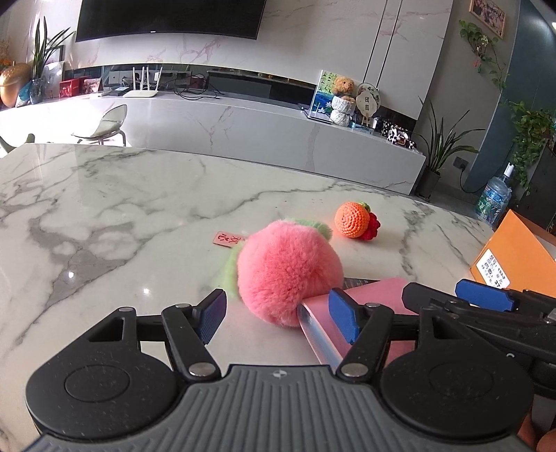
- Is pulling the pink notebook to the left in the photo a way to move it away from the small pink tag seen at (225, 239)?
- no
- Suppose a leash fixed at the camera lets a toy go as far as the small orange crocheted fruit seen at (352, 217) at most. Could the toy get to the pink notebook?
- yes
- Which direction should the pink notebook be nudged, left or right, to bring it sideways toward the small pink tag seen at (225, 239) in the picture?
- left
